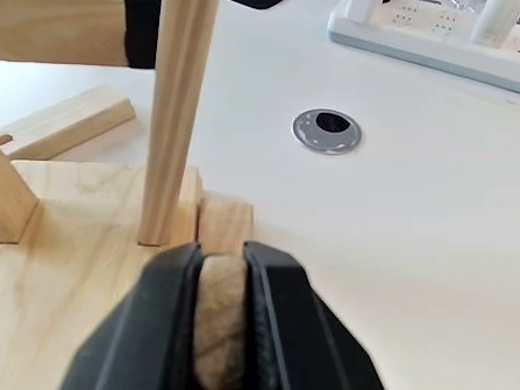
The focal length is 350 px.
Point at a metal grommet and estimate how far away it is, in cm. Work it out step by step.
Pixel: (326, 132)
Edges: (293, 131), (360, 131)
Apparent size = 360 - 293 = 67 px
True size ≈ 5.5 cm
Depth = focal length · true size / apparent size = 350 · 5.5 / 67 = 28.7 cm
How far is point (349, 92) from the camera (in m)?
0.335
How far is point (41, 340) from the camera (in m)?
0.164
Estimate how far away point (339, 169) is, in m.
0.276
